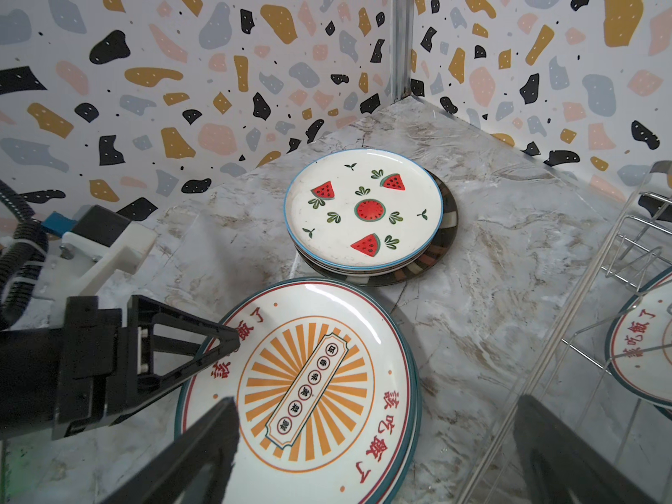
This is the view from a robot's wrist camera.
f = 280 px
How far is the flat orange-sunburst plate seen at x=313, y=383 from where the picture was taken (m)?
About 0.27 metres
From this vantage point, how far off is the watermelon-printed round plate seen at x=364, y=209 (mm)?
About 375 millimetres
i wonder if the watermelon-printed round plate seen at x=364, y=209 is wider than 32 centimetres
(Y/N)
N
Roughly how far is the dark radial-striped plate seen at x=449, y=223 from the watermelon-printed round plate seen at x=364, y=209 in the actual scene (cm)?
About 11 centimetres
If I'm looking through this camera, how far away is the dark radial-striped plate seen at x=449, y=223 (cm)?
About 36 centimetres
